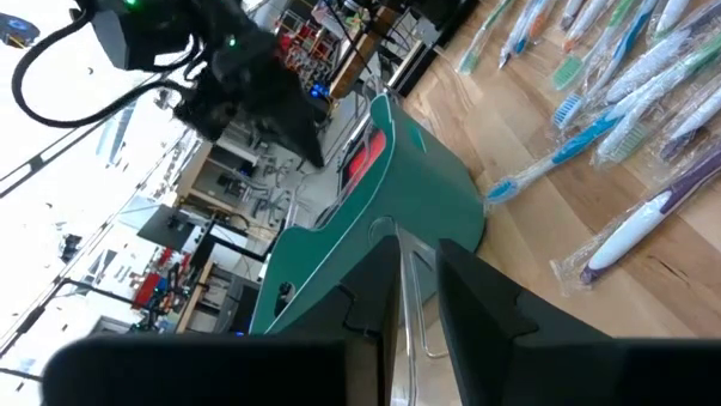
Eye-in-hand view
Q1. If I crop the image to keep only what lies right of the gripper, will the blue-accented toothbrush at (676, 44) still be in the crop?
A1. Yes.

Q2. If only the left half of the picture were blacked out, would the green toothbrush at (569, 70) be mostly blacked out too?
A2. No.

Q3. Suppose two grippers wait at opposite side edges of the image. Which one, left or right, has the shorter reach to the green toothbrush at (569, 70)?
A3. Right.

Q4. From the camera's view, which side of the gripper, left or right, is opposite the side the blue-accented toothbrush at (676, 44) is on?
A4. Left.

